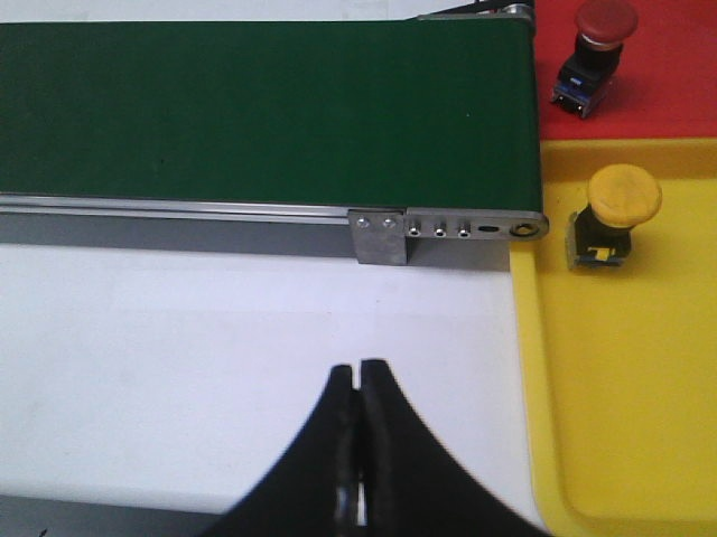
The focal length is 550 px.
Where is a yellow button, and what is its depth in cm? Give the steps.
Position in the image: (623, 192)
Endpoints: (591, 209), (656, 180)
Size in pixels = √((656 - 591)² + (209 - 180)²) = 71 px
Physical size ≈ 3.7 cm
Depth = focal length × physical size / size in pixels = 550 × 3.7 / 71 = 28.7 cm
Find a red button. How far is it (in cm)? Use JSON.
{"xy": [606, 21], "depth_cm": 35.1}
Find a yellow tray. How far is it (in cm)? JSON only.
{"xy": [618, 341], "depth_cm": 33.9}
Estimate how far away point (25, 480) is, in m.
0.337
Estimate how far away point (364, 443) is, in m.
0.089
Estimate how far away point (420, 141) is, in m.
0.336
